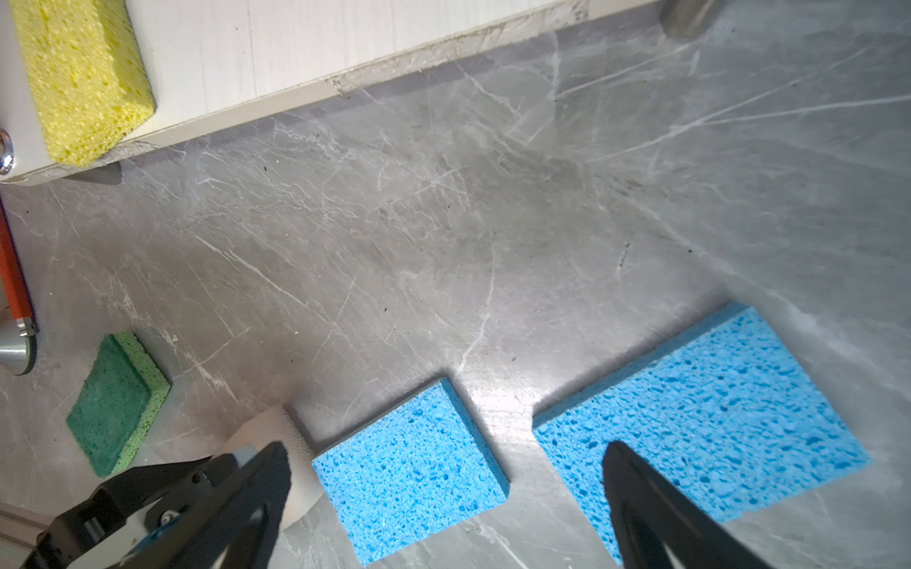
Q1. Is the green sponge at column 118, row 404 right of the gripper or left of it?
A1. Left

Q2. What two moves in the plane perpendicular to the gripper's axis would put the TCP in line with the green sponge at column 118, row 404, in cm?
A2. Left: 30 cm, then down: 14 cm

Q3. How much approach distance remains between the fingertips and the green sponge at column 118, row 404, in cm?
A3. ~14 cm

